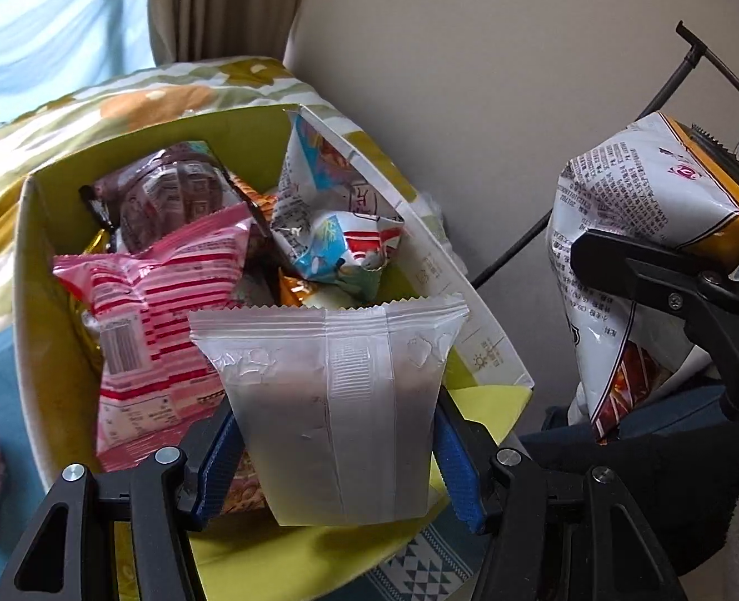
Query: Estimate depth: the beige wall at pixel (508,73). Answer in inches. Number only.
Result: 20.8
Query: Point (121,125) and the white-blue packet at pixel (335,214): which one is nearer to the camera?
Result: white-blue packet at pixel (335,214)
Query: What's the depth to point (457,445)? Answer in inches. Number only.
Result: 3.3
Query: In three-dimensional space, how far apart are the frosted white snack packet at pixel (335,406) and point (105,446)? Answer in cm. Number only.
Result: 11.6
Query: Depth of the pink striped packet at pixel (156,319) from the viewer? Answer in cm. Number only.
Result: 12.1
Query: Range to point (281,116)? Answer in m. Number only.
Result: 0.273
